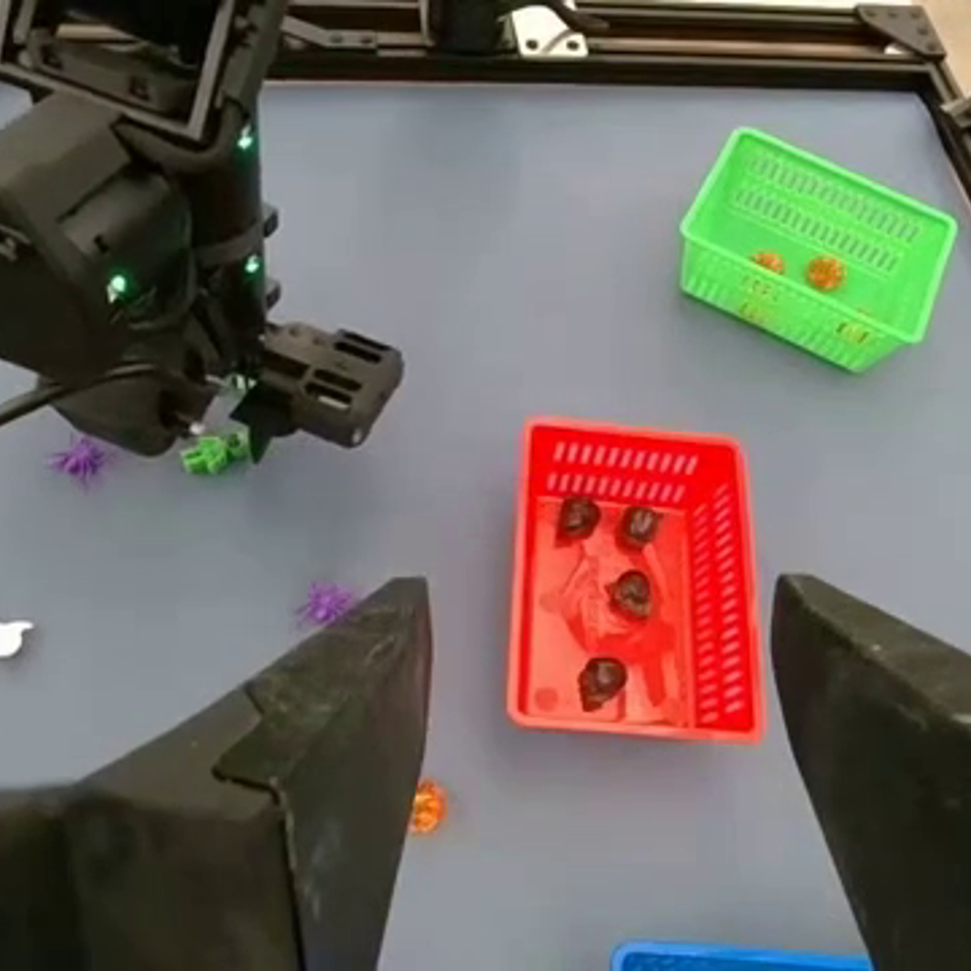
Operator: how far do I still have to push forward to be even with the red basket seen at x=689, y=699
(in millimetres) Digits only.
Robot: 276
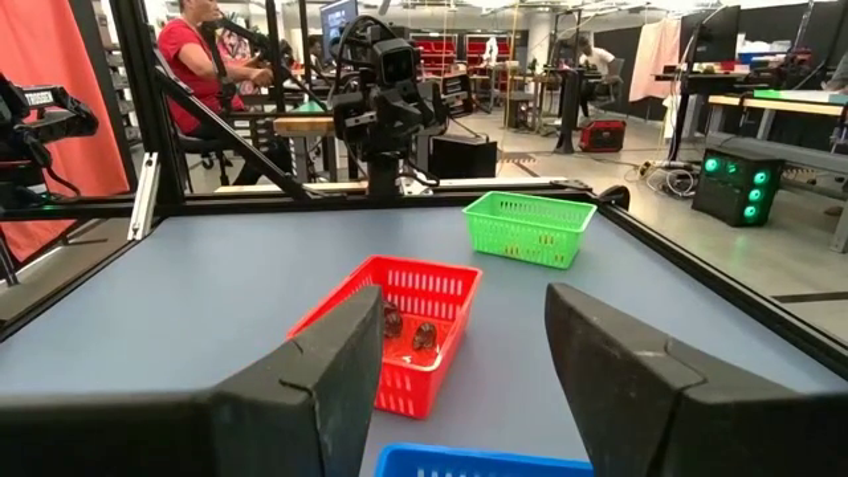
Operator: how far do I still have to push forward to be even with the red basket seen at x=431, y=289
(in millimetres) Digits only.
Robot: 276
